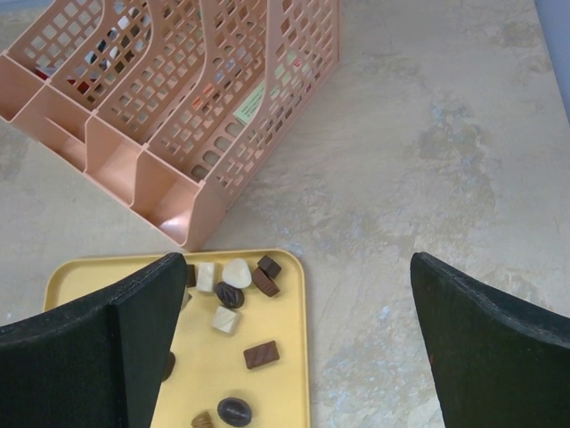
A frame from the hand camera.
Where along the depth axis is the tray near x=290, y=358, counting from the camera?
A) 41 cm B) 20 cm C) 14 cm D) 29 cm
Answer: A)
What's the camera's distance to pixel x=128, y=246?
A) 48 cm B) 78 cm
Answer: A)
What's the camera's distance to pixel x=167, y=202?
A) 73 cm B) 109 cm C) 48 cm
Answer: C)
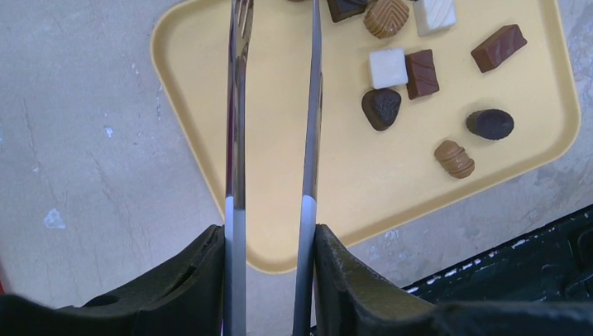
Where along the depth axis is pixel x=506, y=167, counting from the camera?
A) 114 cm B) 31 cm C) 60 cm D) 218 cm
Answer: B)
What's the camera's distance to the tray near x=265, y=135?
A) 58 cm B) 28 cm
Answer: B)
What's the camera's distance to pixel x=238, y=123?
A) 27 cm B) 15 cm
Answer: B)
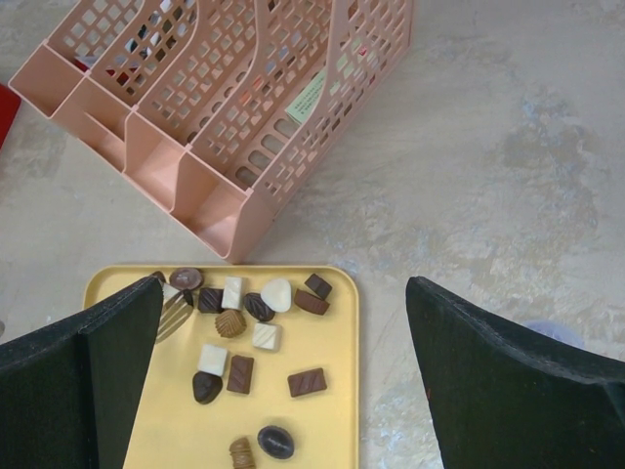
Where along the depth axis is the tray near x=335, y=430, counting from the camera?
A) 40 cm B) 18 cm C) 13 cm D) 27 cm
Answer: A)
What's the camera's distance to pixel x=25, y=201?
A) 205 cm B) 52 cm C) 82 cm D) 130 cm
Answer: B)
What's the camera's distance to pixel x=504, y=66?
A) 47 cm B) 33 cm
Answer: A)
